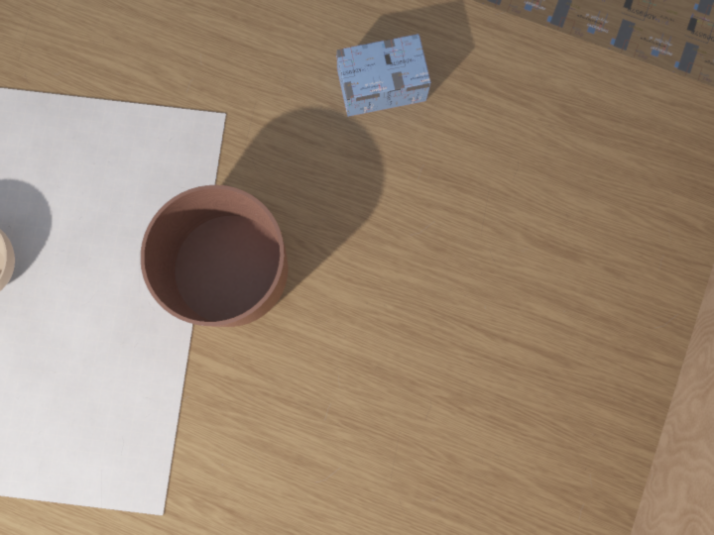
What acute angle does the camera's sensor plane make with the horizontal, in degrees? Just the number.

9

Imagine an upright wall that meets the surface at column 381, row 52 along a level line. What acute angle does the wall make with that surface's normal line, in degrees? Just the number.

0

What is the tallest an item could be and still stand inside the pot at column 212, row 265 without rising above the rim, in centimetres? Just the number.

9.0

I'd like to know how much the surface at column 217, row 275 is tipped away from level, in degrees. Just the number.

0

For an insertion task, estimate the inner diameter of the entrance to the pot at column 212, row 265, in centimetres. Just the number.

12.9

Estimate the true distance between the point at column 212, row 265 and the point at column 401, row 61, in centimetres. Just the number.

29.8

